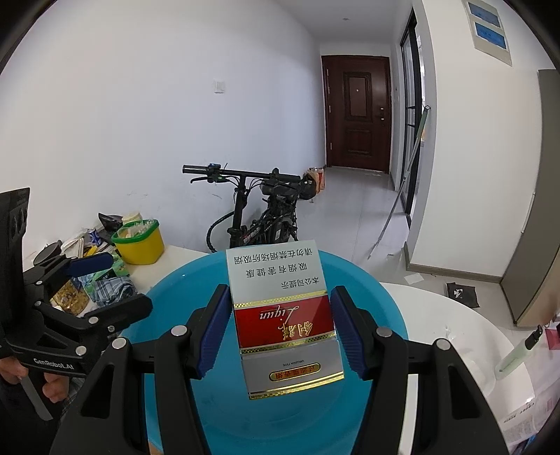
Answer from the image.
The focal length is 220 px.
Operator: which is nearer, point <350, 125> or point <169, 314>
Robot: Point <169, 314>
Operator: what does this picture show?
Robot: a black gripper is holding a red and silver box over a round blue surface in a white-walled room.
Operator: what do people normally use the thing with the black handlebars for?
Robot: riding around
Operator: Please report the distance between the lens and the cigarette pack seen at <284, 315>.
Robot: 0.11 m
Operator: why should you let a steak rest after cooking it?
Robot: resting helps the meat hold on to its juices when you cut it.
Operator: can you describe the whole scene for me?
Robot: it's an indoor space with white walls, a dark brown door at the back and a bike with black handlebars near the middle. up front, black gripper fingers hold a small box above a round blue surface, and a hand is visible at the left edge. there's some clutter on the left, including a yellow and green container.
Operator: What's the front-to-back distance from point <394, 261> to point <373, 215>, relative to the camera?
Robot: 0.68 m
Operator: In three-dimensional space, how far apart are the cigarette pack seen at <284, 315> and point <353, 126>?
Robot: 3.98 m
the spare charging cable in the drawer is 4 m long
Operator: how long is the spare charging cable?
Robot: it's 4 m long.
